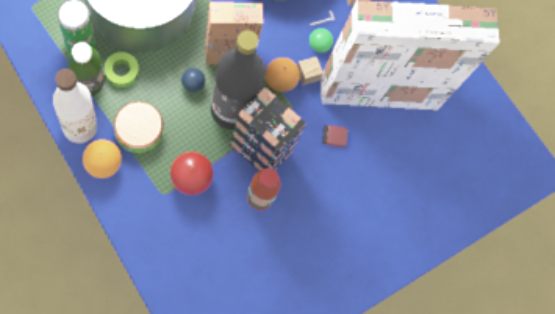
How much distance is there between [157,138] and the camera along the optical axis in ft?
4.665

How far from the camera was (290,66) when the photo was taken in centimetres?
146.6

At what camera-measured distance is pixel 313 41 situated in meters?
1.509

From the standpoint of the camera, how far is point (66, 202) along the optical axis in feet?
6.775

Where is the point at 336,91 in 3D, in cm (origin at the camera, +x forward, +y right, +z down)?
(145.4, 10.0, -11.3)

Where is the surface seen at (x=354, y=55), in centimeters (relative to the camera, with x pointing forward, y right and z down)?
(130.4, 11.6, -15.6)

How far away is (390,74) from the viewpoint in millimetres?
1376

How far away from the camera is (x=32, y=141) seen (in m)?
2.096

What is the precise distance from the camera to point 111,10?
150.8cm

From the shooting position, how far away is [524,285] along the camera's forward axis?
2158 mm

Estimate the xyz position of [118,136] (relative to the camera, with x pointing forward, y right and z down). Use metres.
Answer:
(1.414, -0.269, -0.034)

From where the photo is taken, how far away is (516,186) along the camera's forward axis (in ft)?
4.974

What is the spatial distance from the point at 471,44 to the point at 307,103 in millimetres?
346
